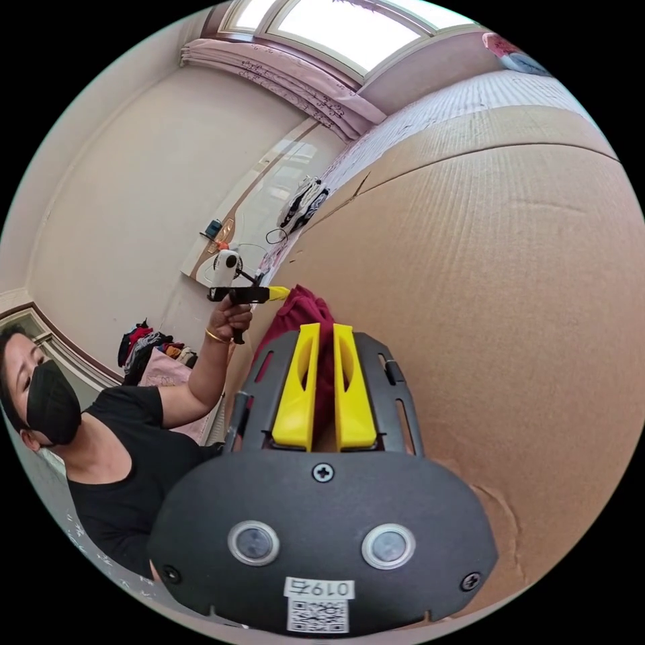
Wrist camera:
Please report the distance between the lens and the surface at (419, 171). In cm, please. 34.9cm
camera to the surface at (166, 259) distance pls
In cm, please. 169.1cm
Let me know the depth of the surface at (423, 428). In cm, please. 14.7cm
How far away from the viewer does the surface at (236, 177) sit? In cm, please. 173.9cm
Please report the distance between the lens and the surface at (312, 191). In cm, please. 129.6cm
